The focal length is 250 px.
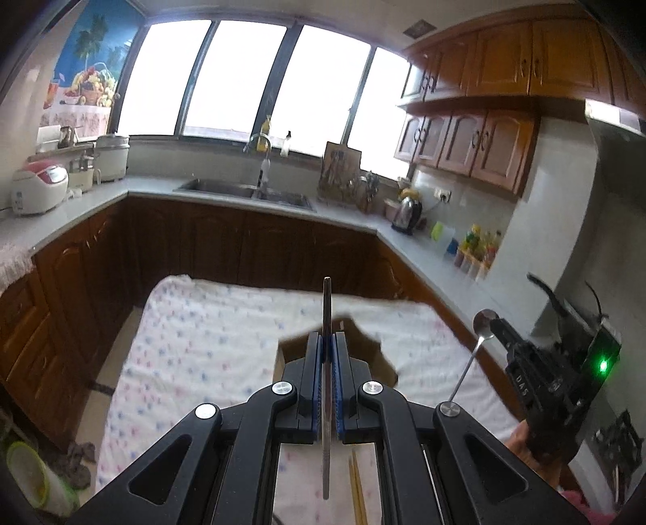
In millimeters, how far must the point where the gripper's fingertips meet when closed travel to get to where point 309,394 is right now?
53

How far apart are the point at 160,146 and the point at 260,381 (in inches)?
74.30

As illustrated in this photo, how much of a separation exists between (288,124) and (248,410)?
77.95 inches

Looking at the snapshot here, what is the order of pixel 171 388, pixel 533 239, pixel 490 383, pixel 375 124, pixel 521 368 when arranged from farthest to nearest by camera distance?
pixel 375 124 → pixel 533 239 → pixel 490 383 → pixel 171 388 → pixel 521 368

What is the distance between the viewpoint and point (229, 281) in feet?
4.423

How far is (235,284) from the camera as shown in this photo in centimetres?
136.3

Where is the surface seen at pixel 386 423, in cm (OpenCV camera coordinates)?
(1.7, 4.3, 6.1)

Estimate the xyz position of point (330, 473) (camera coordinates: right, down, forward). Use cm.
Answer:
(0.5, 27.4, 26.5)

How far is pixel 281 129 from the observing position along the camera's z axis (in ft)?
5.264

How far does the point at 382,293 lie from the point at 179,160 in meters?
1.677

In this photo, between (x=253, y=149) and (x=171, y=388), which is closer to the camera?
(x=171, y=388)

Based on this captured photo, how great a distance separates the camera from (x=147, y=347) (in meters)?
0.349

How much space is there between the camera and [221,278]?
52.27 inches

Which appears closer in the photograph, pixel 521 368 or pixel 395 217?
pixel 521 368

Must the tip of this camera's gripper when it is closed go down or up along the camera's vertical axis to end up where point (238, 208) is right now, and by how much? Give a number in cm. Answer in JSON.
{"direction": "up", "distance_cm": 37.7}

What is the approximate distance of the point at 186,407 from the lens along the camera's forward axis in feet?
0.944

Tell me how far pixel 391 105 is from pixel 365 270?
57.39 inches

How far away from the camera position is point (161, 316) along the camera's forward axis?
427 mm

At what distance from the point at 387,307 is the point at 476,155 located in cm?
94.6

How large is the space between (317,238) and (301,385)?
128.0 cm

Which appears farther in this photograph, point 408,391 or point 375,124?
point 375,124

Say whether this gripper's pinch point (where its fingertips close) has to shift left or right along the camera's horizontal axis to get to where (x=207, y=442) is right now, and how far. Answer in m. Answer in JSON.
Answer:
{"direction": "left", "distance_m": 0.033}

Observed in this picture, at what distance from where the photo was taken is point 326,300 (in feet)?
0.458

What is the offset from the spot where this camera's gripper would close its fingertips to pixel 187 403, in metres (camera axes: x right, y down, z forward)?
(-0.210, 0.157, 0.164)

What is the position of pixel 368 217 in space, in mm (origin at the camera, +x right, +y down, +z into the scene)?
(267, -382, 1581)

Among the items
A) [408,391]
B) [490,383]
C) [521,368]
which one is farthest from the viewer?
[490,383]

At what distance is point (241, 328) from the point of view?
0.480 m
